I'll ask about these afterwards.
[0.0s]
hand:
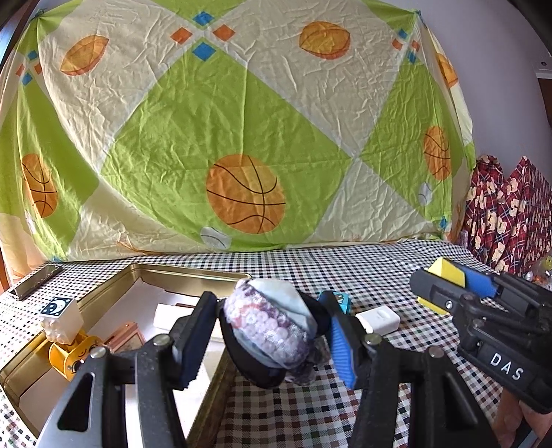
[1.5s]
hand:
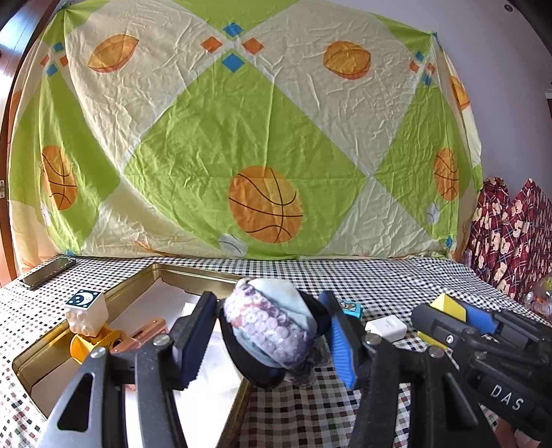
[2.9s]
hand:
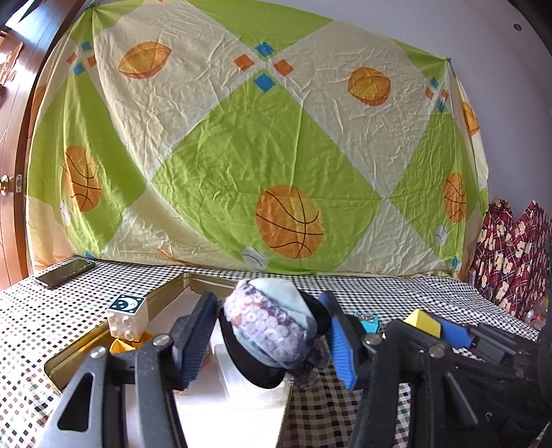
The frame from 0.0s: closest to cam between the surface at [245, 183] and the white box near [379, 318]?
white box near [379, 318]
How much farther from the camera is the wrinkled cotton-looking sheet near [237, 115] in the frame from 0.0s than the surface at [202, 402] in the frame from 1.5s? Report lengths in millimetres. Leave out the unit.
259
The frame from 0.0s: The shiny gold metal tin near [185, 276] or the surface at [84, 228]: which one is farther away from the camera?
surface at [84, 228]
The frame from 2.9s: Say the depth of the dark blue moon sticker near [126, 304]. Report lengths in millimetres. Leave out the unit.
172
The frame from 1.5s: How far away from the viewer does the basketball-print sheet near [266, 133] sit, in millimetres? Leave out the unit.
426
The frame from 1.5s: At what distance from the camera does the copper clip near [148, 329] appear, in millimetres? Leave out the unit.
172
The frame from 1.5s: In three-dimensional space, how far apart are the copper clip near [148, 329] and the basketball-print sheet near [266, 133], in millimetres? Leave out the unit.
391
